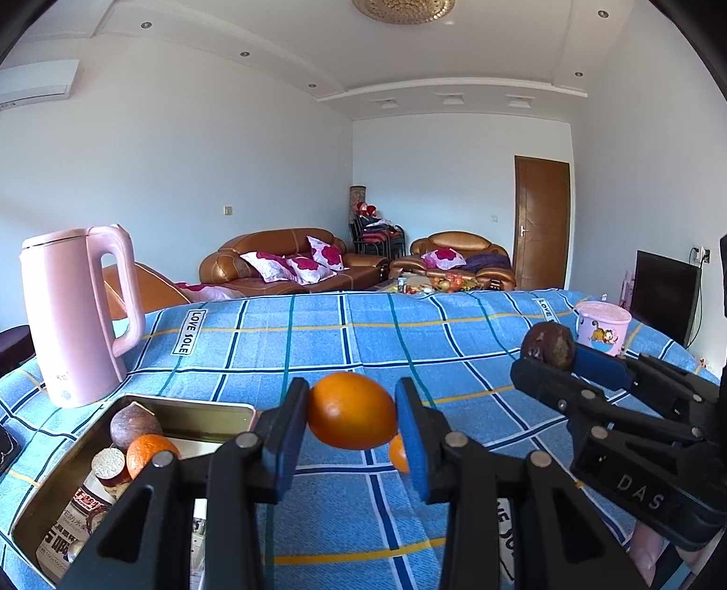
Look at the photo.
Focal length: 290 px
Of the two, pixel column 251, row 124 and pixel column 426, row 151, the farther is pixel column 426, row 151.
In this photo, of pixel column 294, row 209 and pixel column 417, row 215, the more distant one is pixel column 417, row 215.
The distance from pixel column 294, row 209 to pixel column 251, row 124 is 1.20 metres.
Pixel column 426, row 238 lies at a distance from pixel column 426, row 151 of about 1.42 metres.
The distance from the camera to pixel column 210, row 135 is 2.13 metres.
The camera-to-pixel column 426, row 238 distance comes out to 3.93 metres.
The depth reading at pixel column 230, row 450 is 0.07 metres.
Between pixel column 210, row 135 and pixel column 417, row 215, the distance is 3.08 metres.
